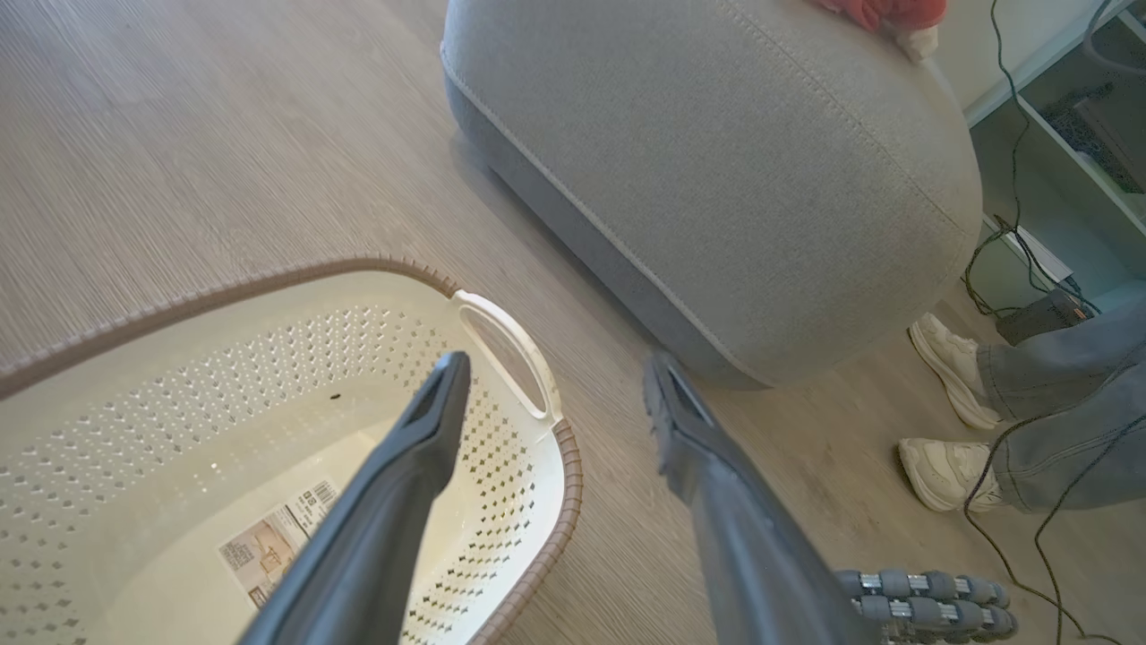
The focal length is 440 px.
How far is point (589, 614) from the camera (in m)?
0.380
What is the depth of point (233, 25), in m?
0.538
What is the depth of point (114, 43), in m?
0.452
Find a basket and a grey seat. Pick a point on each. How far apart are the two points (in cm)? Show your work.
Basket: at (269, 377), depth ≈ 30.8 cm
Grey seat: at (734, 179), depth ≈ 38.0 cm
Gap across the image ≈ 39.1 cm
Depth gap = 38.0 - 30.8 = 7.2 cm
Total distance = √(gap across the image² + depth gap²) = √(39.1² + 7.2²) = 39.8 cm
